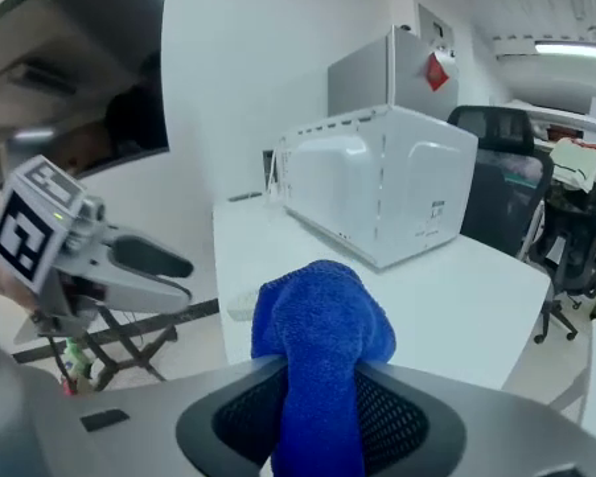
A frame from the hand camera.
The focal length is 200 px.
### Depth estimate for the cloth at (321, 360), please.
3.4 inches

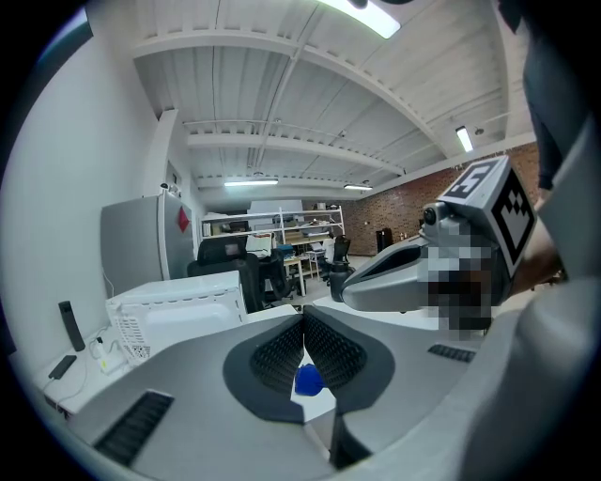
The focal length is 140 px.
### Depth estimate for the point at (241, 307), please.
14.4 inches

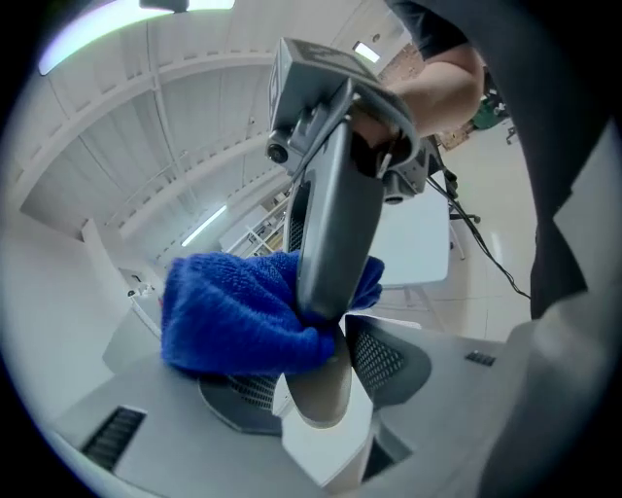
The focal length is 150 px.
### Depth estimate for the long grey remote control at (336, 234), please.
2.8 inches

